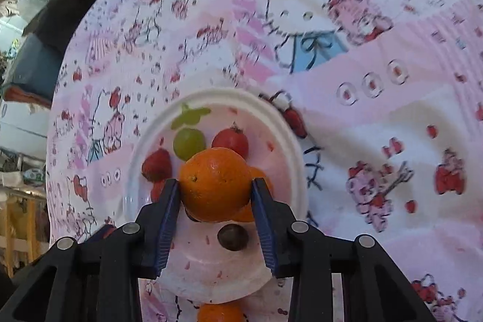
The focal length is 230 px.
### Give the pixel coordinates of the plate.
(x=293, y=161)

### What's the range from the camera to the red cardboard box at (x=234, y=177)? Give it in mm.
There isn't a red cardboard box in this view.

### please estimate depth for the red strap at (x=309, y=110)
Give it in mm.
This photo doesn't show any red strap.

